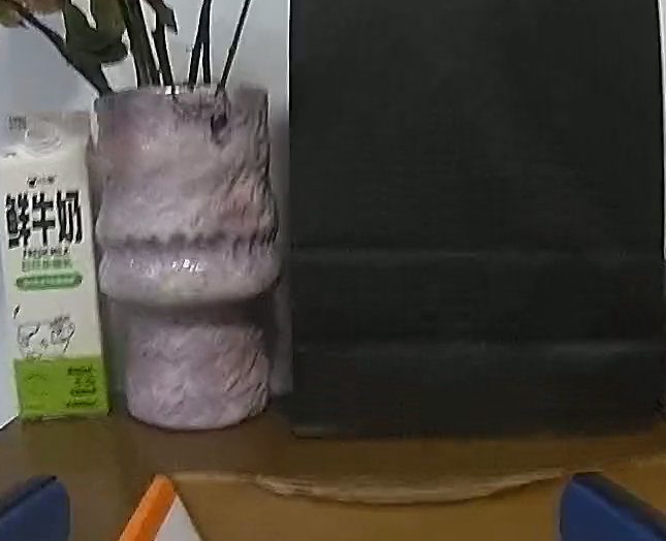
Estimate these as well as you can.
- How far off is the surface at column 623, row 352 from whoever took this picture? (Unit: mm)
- 490mm
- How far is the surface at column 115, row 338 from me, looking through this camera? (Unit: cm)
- 57.4cm
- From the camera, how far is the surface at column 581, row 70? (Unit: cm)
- 47.0cm
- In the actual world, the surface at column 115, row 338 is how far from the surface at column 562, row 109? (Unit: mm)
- 364mm
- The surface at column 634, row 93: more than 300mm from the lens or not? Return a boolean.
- true
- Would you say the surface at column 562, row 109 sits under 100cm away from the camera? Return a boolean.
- true
